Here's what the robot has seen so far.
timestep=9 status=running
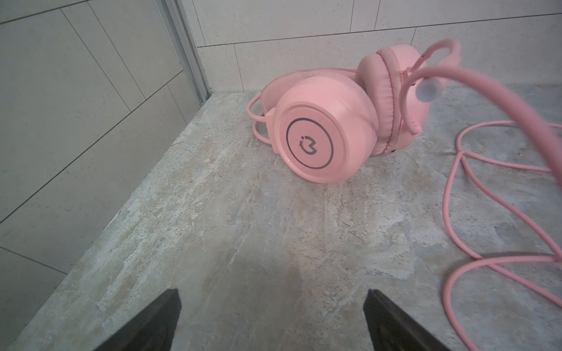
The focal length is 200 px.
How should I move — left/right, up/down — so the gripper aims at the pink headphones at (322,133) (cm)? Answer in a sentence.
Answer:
To aim the arm at the pink headphones at (322,133), jog it 4.6 centimeters right and 4.9 centimeters up.
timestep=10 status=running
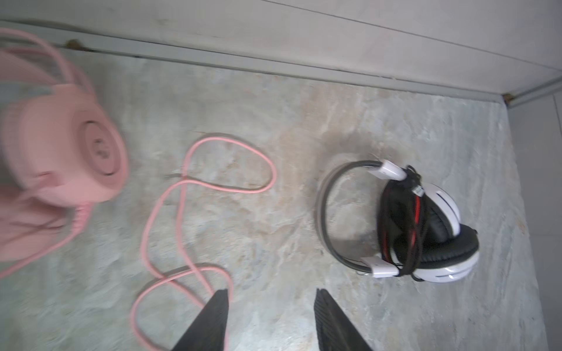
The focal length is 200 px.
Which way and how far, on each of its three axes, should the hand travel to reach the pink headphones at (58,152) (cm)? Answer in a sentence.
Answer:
The TCP reaches the pink headphones at (58,152) after a tool-frame translation of 17.1 centimeters left, 4.0 centimeters up and 9.5 centimeters forward.
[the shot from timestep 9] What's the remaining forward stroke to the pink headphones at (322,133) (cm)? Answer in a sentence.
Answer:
The approach-axis offset between the TCP and the pink headphones at (322,133) is 11.1 centimeters.
